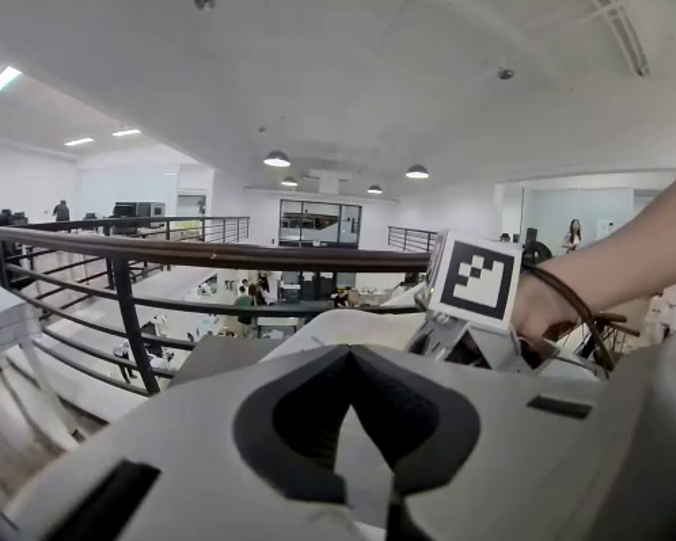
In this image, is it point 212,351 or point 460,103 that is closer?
point 212,351

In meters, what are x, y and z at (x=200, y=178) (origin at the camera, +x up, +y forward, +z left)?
(2.052, 3.907, 3.220)

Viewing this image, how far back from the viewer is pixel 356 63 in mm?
1948

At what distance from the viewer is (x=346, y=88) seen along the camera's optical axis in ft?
8.12

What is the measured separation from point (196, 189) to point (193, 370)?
509.0cm

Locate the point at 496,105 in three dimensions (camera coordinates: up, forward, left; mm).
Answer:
(2654, 2161, -2638)

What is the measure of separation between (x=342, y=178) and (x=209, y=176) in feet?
11.74

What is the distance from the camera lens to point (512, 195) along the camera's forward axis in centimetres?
324.1

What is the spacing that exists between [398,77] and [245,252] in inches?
131.60

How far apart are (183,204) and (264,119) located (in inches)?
106.71

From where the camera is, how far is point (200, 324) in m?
3.70

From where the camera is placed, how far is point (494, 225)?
10.817 feet

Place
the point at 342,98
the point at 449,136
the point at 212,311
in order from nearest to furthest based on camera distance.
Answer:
the point at 212,311 < the point at 342,98 < the point at 449,136

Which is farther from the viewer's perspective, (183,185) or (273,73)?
(183,185)

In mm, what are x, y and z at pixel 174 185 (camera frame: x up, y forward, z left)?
(1812, 3629, 3708)

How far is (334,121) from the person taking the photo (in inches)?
132.74

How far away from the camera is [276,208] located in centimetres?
624.5

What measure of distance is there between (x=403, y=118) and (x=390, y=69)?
1213mm

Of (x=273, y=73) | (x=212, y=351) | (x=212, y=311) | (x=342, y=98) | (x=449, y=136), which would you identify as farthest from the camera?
(x=449, y=136)

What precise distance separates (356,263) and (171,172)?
522.4cm

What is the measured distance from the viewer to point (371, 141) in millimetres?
4037

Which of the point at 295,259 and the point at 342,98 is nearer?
the point at 295,259

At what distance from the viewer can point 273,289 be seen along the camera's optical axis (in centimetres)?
701.3
